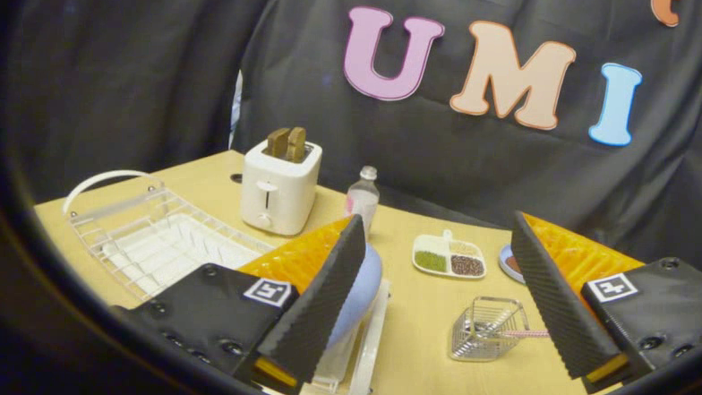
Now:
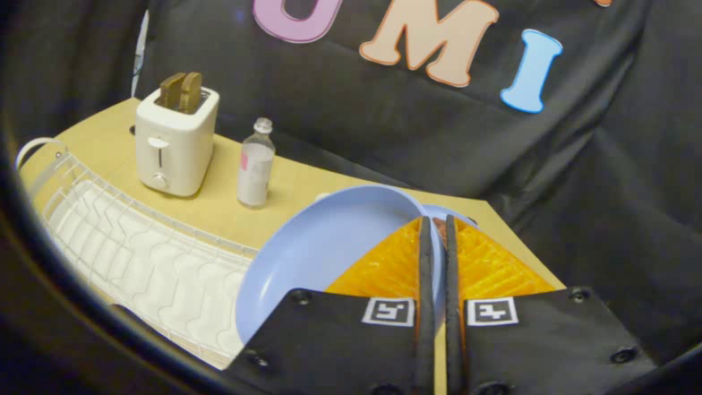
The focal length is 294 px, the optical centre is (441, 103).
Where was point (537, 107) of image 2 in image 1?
[625, 139]
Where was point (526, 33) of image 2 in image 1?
[605, 68]
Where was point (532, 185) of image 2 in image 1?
[626, 217]
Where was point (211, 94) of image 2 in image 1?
[315, 148]
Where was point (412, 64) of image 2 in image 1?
[501, 112]
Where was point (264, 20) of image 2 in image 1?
[356, 80]
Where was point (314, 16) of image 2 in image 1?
[403, 74]
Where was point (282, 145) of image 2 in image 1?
[384, 194]
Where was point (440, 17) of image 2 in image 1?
[522, 63]
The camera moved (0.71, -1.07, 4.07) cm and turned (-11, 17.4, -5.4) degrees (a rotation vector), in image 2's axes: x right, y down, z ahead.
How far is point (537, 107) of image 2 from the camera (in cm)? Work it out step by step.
In image 1: (625, 139)
Lens distortion: too large to triangulate
Depth by eye ≈ 102.7 cm
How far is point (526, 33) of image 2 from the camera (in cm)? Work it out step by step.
In image 1: (605, 68)
Lens distortion: too large to triangulate
Depth by eye ≈ 97.5 cm
